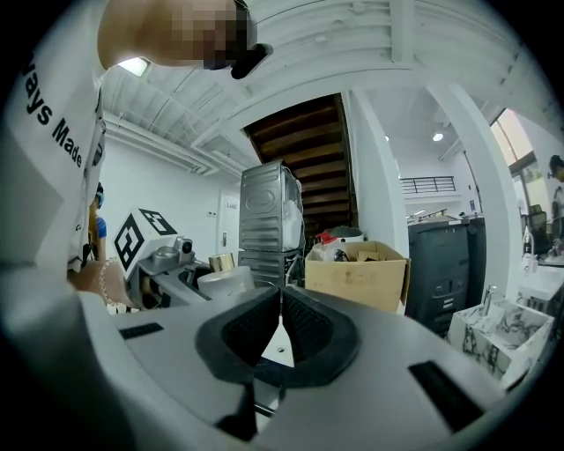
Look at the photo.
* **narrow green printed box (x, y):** Not in this picture.
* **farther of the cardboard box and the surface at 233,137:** The surface at 233,137.
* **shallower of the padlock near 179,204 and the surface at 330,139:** Padlock not found.
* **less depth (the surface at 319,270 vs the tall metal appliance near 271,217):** The surface at 319,270.
